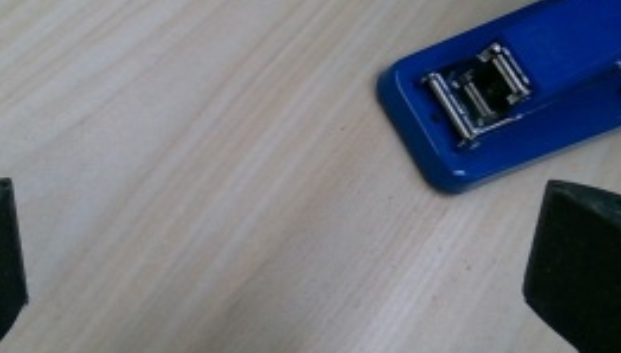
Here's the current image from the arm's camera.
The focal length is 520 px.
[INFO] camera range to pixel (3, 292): 7.8 cm
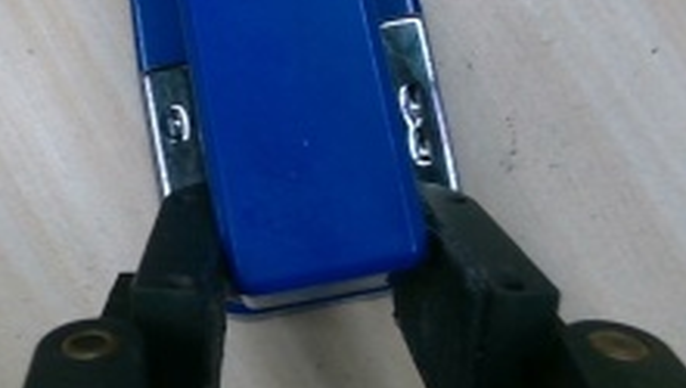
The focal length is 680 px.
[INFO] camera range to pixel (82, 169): 13.8 cm
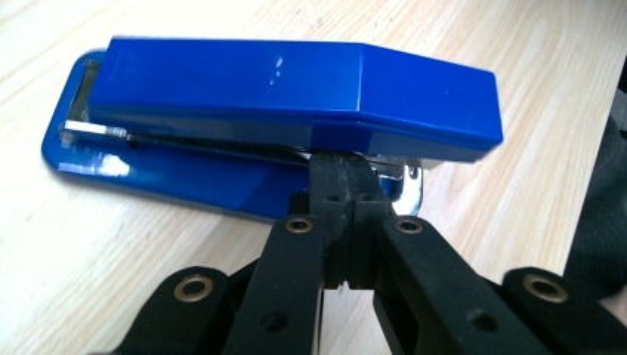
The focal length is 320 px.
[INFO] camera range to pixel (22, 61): 11.7 cm
